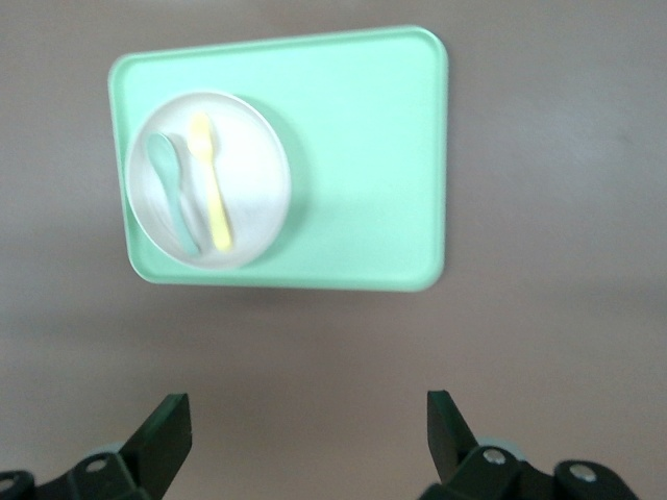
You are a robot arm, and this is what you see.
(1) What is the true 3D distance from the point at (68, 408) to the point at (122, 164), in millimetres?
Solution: Around 365 millimetres, point to point.
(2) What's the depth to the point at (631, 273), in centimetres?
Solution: The point at (631, 273) sits about 39.2 centimetres away.
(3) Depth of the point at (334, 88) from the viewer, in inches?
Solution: Looks like 16.4 inches.
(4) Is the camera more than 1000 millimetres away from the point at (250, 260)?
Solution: no
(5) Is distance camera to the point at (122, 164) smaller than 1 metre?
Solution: yes
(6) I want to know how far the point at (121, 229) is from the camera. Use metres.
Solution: 0.499 metres or so.
